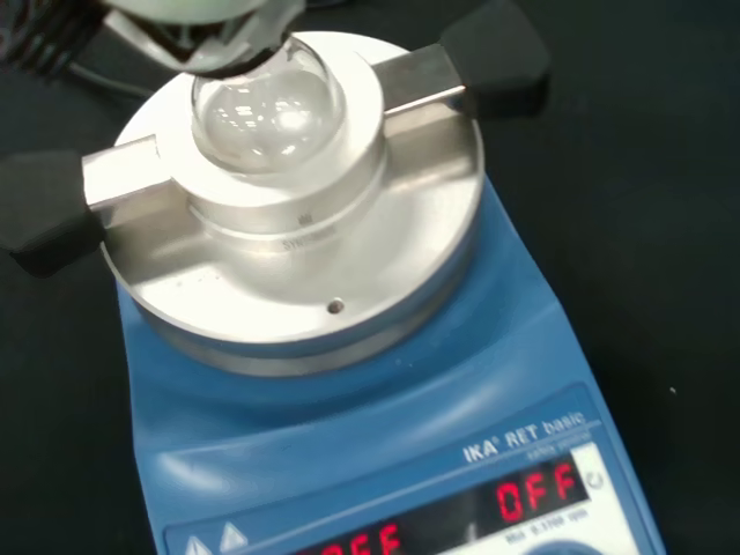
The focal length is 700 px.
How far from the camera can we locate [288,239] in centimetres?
23.8

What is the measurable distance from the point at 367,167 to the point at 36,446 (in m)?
0.202

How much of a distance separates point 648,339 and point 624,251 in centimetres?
4.5

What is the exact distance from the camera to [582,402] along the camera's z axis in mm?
245

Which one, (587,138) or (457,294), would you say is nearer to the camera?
(457,294)

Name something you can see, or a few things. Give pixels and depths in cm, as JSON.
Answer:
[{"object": "displays", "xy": [537, 495], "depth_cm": 23.9}, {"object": "silver block", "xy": [300, 249], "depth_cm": 24.0}]

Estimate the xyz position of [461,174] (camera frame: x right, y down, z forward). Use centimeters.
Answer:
(3.1, -3.7, 25.0)

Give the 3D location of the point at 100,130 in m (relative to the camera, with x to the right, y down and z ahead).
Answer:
(-0.155, -0.084, 0.403)

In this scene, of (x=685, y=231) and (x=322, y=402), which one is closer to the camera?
(x=322, y=402)

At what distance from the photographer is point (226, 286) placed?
241 millimetres

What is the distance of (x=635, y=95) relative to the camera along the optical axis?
380 mm

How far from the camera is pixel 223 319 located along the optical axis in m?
0.235

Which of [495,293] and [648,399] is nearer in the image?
[495,293]

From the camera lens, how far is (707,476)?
282 millimetres

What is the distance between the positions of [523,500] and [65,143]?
1.030 ft

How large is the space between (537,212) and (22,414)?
259 millimetres

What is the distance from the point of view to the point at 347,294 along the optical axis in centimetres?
23.4

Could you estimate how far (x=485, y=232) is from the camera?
27.8cm
